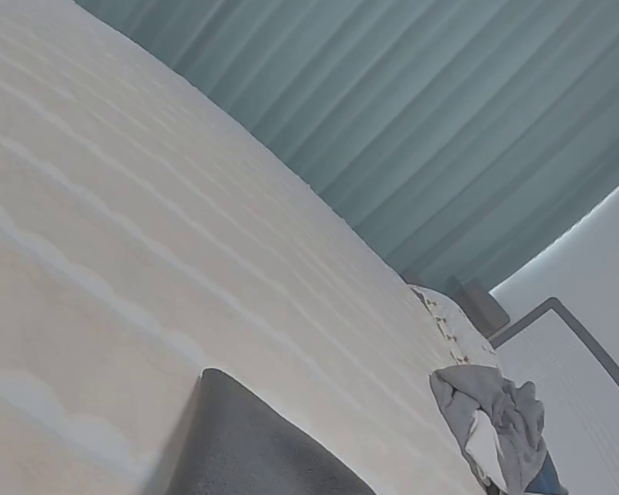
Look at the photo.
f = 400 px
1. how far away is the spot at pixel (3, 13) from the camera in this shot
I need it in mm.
Roughly 427 mm.
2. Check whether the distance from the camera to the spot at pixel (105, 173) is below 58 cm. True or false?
True
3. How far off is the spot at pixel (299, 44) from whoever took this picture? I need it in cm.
151.7 cm.
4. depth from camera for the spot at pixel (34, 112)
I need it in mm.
Depth: 258 mm.
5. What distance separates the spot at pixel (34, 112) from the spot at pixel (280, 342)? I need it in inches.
approx 10.0 in
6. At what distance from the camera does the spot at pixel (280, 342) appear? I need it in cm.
Approximately 28.8 cm.
